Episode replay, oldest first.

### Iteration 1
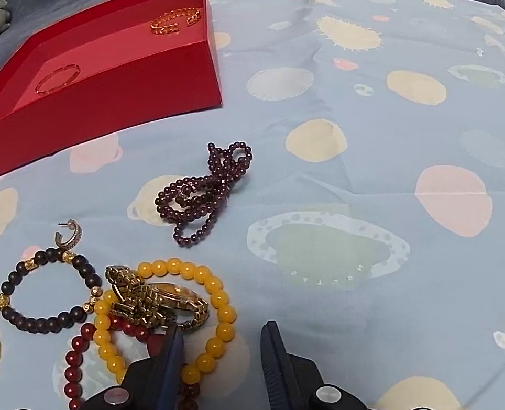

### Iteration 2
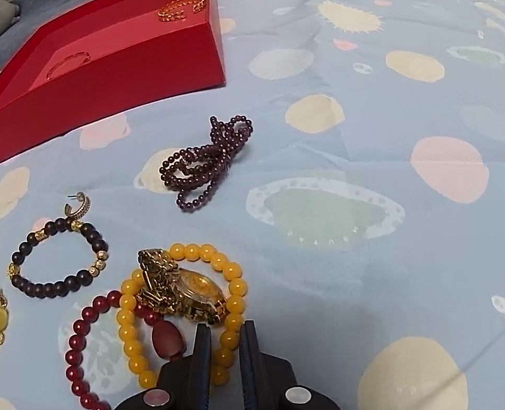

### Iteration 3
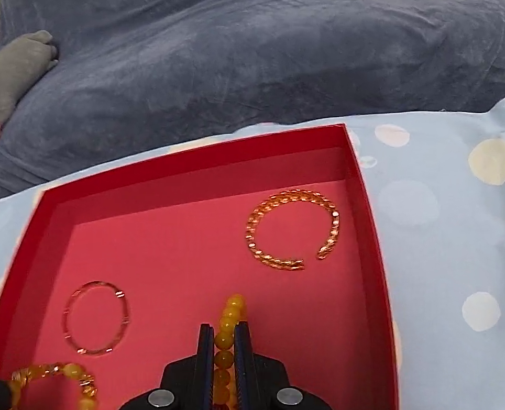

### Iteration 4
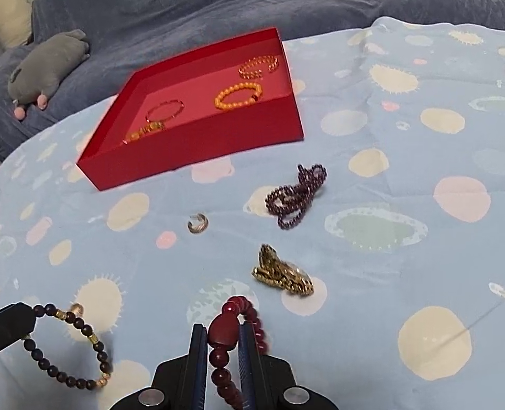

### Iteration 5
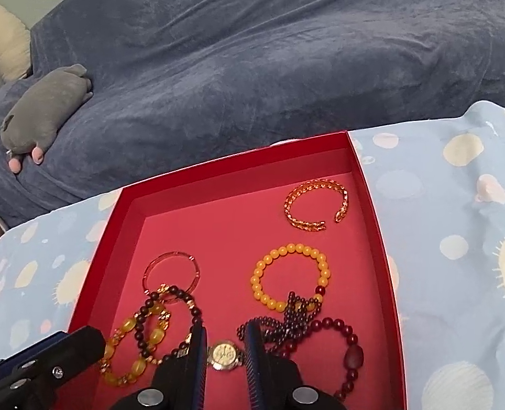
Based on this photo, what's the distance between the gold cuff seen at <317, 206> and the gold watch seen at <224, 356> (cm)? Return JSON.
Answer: {"result_cm": 15}
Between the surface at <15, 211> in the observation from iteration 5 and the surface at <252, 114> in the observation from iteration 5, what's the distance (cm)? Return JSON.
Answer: {"result_cm": 93}
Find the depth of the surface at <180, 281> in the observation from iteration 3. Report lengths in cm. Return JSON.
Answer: {"result_cm": 20}
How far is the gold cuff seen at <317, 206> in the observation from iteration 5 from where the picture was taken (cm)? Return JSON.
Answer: {"result_cm": 29}
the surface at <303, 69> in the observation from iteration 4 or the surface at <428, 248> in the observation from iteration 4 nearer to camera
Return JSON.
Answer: {"result": "surface at <428, 248> in the observation from iteration 4"}
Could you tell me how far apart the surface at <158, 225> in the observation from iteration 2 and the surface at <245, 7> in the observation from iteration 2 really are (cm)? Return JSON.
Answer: {"result_cm": 28}
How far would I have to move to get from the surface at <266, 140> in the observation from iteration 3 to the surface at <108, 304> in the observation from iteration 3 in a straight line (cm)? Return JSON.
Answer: {"result_cm": 15}
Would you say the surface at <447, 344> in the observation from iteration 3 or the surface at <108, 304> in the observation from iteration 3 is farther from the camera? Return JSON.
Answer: {"result": "surface at <108, 304> in the observation from iteration 3"}
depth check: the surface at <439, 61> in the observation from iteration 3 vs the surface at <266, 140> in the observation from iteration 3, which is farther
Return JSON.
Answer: {"result": "surface at <439, 61> in the observation from iteration 3"}
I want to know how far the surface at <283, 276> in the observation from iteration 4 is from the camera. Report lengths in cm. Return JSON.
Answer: {"result_cm": 20}
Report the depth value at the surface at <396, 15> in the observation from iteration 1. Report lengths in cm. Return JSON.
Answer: {"result_cm": 30}
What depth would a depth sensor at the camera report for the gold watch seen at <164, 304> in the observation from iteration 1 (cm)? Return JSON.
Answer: {"result_cm": 12}
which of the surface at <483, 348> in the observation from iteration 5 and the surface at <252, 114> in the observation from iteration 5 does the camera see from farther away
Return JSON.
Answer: {"result": "surface at <252, 114> in the observation from iteration 5"}
